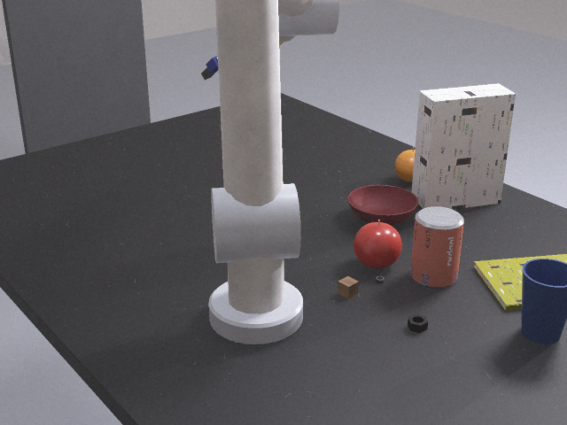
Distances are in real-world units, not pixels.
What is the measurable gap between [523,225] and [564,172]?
263.9 cm

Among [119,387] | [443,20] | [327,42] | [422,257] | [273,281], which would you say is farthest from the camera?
[443,20]

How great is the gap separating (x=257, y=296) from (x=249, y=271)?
1.61 inches

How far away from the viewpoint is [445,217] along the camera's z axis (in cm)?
124.1

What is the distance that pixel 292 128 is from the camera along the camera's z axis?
1.89 m

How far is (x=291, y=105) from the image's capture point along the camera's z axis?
2.03 m

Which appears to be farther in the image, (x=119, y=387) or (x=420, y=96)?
(x=420, y=96)

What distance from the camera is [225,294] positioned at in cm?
118.3

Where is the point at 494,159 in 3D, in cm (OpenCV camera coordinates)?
(38.9, -9.7, 148.7)

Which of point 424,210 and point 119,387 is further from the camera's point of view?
point 424,210

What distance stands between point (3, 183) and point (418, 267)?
0.86m

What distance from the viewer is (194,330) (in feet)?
3.81

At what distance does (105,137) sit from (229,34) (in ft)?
2.90

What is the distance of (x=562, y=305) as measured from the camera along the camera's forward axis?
1.10 m

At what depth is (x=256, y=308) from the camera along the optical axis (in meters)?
1.13

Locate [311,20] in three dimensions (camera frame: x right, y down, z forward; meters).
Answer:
(0.042, -0.291, 1.225)

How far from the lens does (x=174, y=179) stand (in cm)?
163.2

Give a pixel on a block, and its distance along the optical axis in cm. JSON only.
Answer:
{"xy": [347, 287], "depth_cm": 122.8}

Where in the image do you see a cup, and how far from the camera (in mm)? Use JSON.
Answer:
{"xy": [544, 300], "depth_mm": 1094}
